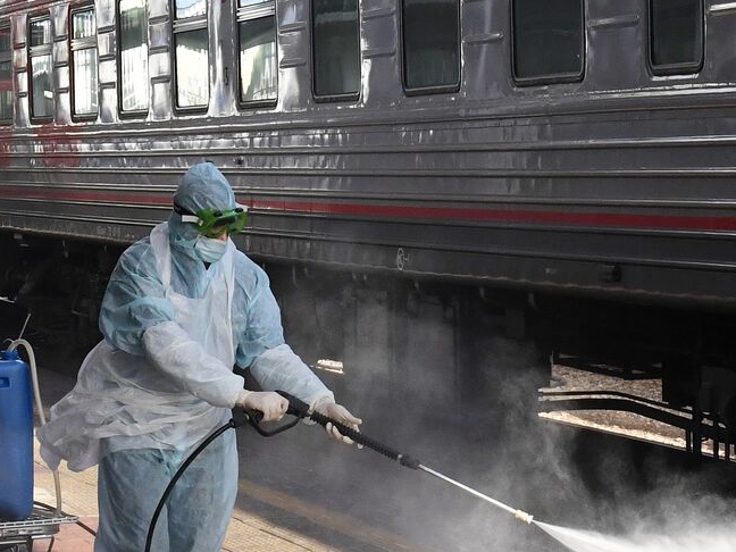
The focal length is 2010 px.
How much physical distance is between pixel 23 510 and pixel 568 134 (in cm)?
300

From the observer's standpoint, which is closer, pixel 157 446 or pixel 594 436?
pixel 157 446

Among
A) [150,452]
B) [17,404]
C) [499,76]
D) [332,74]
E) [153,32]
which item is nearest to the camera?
[150,452]

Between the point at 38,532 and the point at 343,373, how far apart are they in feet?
18.0

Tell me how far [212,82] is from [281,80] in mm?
1101

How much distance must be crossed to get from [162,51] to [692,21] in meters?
6.36

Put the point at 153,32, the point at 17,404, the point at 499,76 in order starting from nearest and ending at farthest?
the point at 17,404
the point at 499,76
the point at 153,32

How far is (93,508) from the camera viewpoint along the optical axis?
964cm

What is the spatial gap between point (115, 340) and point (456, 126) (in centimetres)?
410

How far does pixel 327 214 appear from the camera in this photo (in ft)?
37.5

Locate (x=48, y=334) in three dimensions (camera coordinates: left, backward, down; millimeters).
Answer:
(2879, -18356, 530)

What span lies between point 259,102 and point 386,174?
1866mm

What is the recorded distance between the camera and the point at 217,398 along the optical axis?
5.86 m

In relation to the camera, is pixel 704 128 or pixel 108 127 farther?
pixel 108 127

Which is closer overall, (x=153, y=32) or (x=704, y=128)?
(x=704, y=128)

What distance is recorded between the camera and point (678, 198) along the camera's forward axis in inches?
318

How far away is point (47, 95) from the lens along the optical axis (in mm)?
16322

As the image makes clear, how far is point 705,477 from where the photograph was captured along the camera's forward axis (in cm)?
921

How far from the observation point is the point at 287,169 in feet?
39.1

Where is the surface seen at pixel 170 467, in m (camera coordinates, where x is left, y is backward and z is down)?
(0.60, -6.13, 0.58)

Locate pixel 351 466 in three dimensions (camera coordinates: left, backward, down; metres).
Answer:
(0.09, -11.15, 1.06)

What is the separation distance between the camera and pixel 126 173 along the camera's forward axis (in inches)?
573

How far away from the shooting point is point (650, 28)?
325 inches
